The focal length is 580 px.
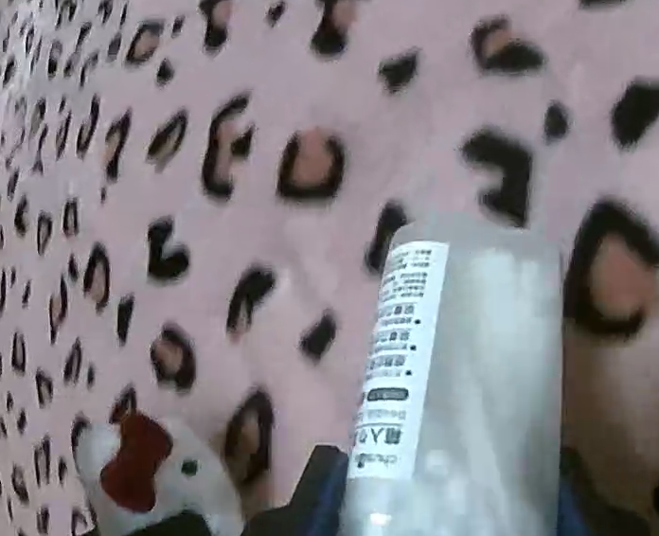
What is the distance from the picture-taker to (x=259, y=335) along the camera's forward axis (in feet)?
0.730

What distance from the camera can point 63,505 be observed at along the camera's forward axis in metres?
0.321

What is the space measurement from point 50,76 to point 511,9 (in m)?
0.384

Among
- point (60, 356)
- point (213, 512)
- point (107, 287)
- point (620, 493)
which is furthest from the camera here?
point (60, 356)

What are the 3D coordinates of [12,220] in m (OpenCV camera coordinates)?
(-0.255, -0.041, 0.414)

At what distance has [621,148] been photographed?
5.72 inches

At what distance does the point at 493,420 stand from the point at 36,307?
34.4cm

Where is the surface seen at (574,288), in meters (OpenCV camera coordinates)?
(0.067, 0.005, 0.151)

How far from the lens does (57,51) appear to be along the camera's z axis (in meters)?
0.419

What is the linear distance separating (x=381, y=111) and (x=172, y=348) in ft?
0.455

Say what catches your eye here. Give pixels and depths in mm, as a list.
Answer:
- plush [161, 475]: 159 mm
- tub [464, 409]: 107 mm

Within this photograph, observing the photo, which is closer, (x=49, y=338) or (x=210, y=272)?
(x=210, y=272)

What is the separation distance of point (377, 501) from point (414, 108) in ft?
0.439

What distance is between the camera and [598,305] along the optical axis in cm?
14.5

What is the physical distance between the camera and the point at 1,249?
0.423 meters

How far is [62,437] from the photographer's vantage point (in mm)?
324

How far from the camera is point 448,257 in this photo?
12.4 centimetres

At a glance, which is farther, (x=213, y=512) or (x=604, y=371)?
(x=213, y=512)
